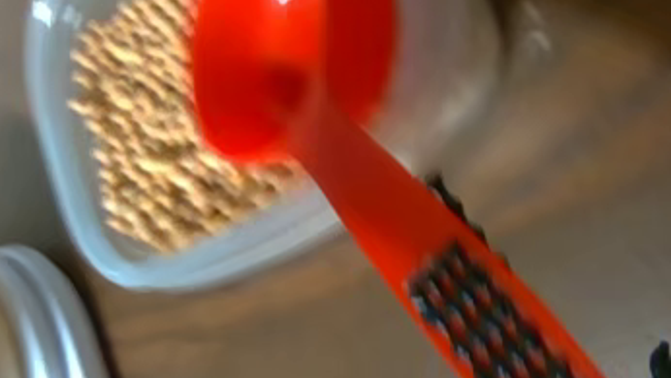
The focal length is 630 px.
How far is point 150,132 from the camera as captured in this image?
0.216m

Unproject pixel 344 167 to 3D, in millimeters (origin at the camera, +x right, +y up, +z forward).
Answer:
(2, 4, 133)

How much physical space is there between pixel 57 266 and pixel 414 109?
1.041 ft

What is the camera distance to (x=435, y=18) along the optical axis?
0.422 feet

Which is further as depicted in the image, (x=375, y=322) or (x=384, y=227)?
(x=375, y=322)

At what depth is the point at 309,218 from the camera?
0.157 metres

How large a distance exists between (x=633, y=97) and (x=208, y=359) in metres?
0.215

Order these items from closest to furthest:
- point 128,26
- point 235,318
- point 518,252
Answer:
1. point 518,252
2. point 128,26
3. point 235,318

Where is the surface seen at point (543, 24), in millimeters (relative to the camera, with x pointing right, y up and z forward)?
(59, 47, 183)

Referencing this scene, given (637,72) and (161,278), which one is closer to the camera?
(637,72)

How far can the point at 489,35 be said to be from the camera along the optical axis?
0.615 ft

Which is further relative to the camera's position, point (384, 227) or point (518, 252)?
point (518, 252)

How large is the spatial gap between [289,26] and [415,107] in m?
0.056

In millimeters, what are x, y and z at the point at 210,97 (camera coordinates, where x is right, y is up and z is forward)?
(-35, 25, 173)

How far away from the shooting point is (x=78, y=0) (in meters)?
0.215

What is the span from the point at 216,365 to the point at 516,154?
0.176 m

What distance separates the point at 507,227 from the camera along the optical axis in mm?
195

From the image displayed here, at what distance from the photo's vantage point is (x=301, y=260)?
25.1 centimetres

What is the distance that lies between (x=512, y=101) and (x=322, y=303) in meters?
0.107

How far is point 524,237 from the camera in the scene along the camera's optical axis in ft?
0.629

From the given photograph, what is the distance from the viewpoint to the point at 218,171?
200 mm

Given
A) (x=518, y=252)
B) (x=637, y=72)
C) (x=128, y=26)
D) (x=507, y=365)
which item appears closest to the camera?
(x=507, y=365)

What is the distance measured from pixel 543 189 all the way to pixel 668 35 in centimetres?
5.1
